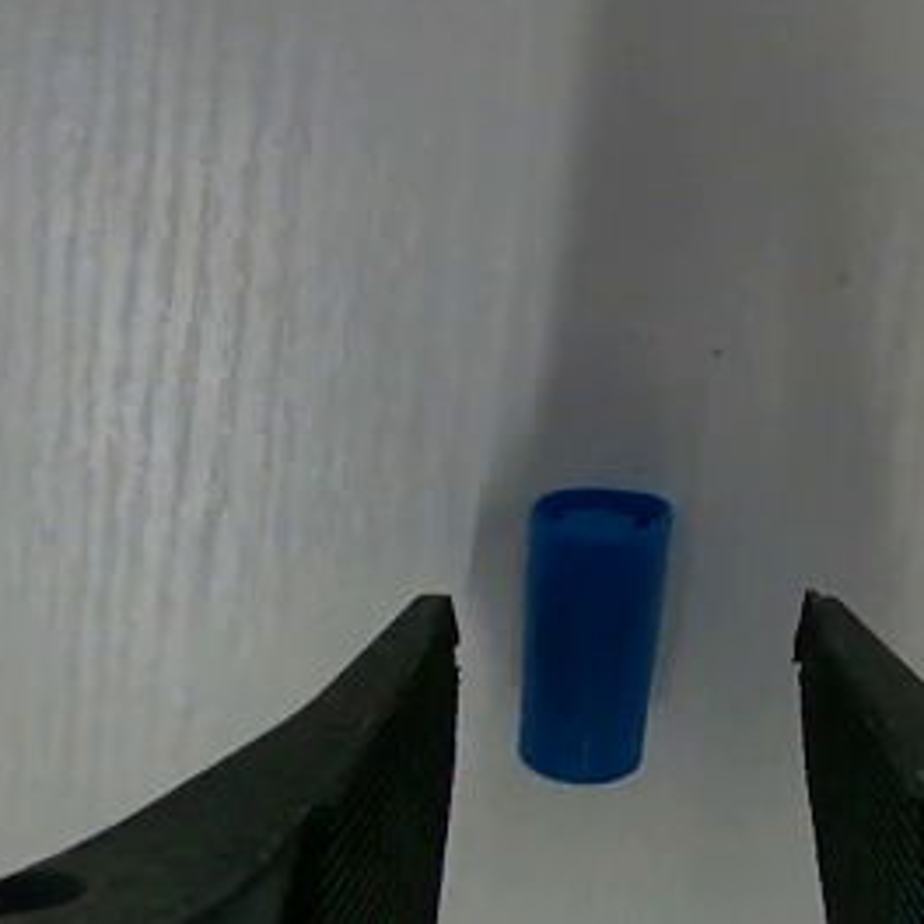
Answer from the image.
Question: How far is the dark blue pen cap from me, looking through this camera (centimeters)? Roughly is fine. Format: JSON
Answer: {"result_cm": 15}

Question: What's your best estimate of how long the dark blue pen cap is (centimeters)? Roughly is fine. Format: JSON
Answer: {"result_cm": 3}

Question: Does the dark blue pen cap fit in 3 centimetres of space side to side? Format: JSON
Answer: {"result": true}

